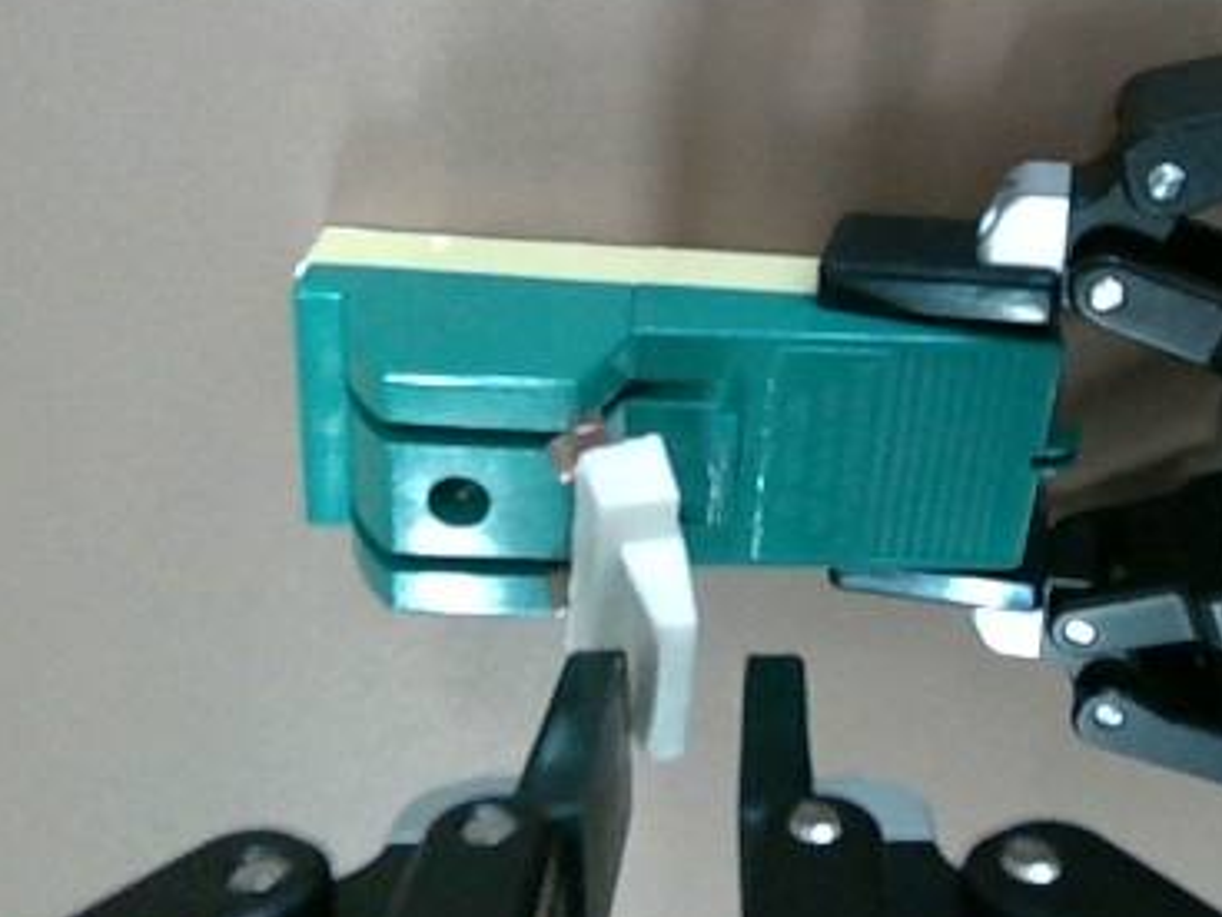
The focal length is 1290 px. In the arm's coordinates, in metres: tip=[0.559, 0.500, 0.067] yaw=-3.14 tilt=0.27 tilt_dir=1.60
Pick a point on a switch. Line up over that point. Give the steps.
Switch: at (632, 573)
Spot straight below the gripper: (699, 545)
Gap right in the image ≈ -0.006 m
Gap up in the image ≈ 0.027 m (measured in the arm's xy plane; from this camera angle, the point appears below the landing spot)
Image right, in the arm's axes = (cos(yaw), sin(yaw)) = (cos(-3.14), sin(-3.14)) = (-1.000, -0.002)
Image up, in the arm's axes = (-sin(yaw), cos(yaw)) = (0.002, -1.000)
Move = gap right × image right + gap up × image up = -0.006 × (-1.000, -0.002) + 0.027 × (0.002, -1.000) = (0.006, -0.027) m
New position = tip + move = (0.559, 0.500) + (0.006, -0.027) = (0.565, 0.473) m
Distance to move = √(0.006² + (-0.027)²) = 0.028 m
Already lined up (within 0.02 m)? 0.028 ≥ 0.02, so no
